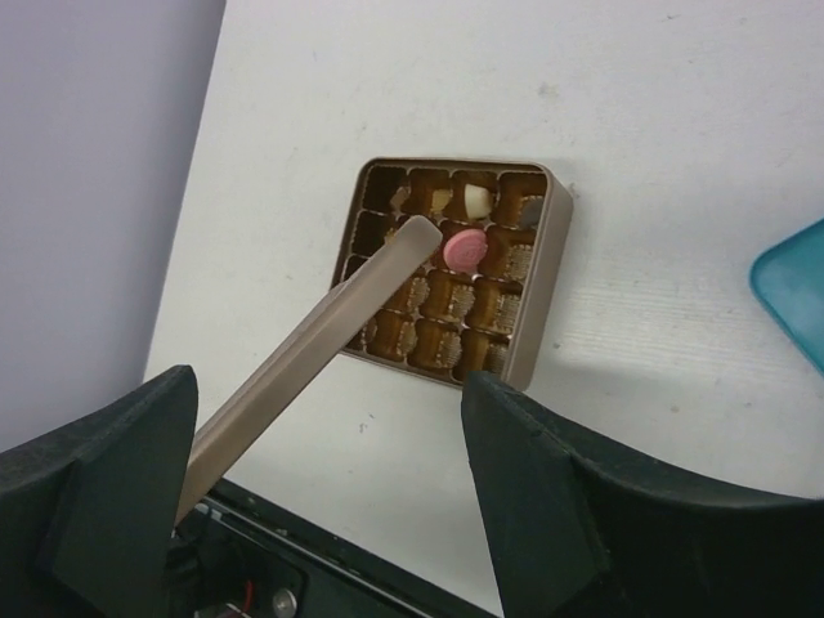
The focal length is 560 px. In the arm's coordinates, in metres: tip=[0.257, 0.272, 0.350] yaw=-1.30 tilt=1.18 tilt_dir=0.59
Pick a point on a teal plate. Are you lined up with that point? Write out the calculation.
Teal plate: pixel (818, 277)
Going straight down, the gripper lands at: (610, 402)
Error right in the picture ≈ 0.130 m
Error up in the picture ≈ 0.077 m
Picture right, in the arm's axes = (cos(yaw), sin(yaw)) = (cos(-1.30), sin(-1.30)) = (0.267, -0.964)
Picture up, in the arm's axes = (-sin(yaw), cos(yaw)) = (0.964, 0.267)
Move = error right * picture right + error up * picture up = 0.130 * (0.267, -0.964) + 0.077 * (0.964, 0.267) = (0.109, -0.105) m
Target = tip + move = (0.257, 0.272) + (0.109, -0.105) = (0.366, 0.167) m
Distance to move = sqrt(0.109^2 + (-0.105)^2) = 0.151 m
Lined up (within 0.02 m)? 0.151 >= 0.02, so no
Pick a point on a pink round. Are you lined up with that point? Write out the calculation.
Pink round: pixel (465, 247)
Going straight down, the gripper lands at: (610, 402)
Error right in the picture ≈ -0.093 m
Error up in the picture ≈ 0.129 m
Picture right, in the arm's axes = (cos(yaw), sin(yaw)) = (cos(-1.30), sin(-1.30)) = (0.267, -0.964)
Picture up, in the arm's axes = (-sin(yaw), cos(yaw)) = (0.964, 0.267)
Move = error right * picture right + error up * picture up = -0.093 * (0.267, -0.964) + 0.129 * (0.964, 0.267) = (0.100, 0.124) m
Target = tip + move = (0.257, 0.272) + (0.100, 0.124) = (0.357, 0.396) m
Distance to move = sqrt(0.100^2 + 0.124^2) = 0.159 m
Lined up (within 0.02 m)? 0.159 >= 0.02, so no
